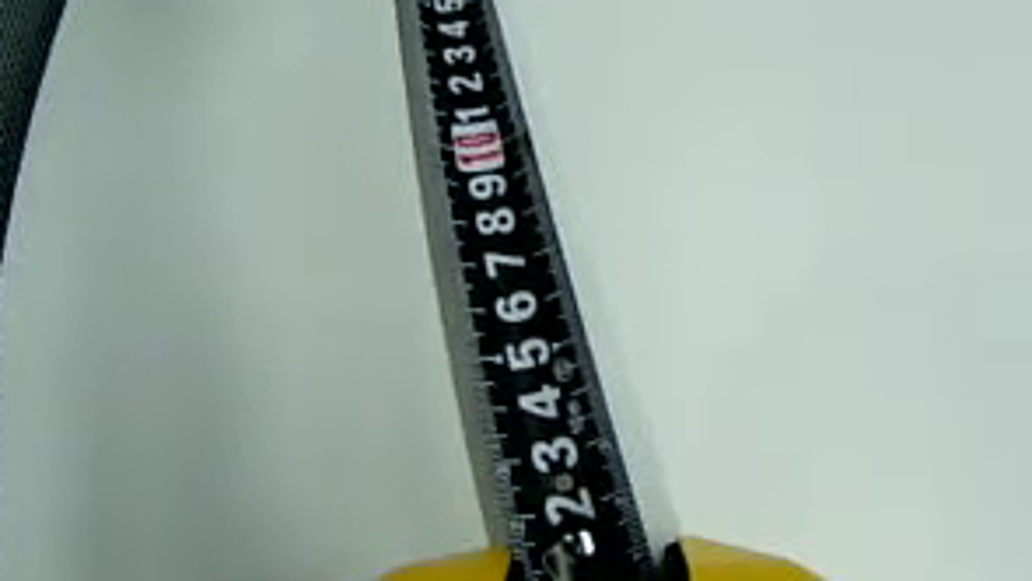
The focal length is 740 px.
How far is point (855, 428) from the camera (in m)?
0.139
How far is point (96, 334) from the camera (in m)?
0.154
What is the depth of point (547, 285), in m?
0.149
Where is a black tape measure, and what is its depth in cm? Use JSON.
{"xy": [557, 481], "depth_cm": 12.1}
